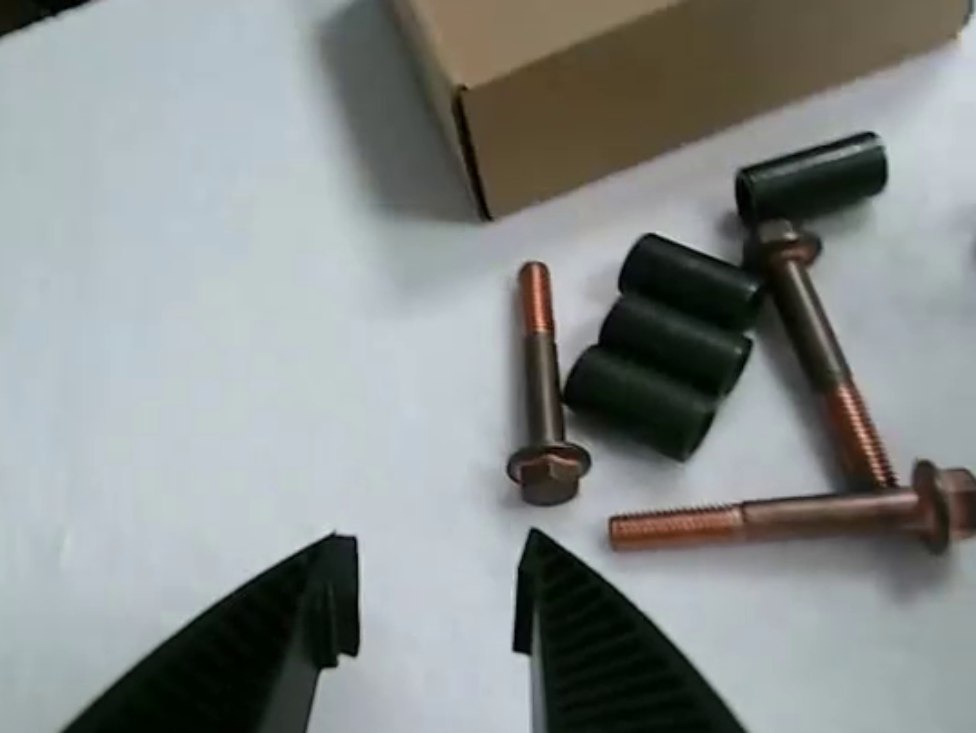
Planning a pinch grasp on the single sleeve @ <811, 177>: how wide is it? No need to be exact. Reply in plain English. Around 0.02m across.
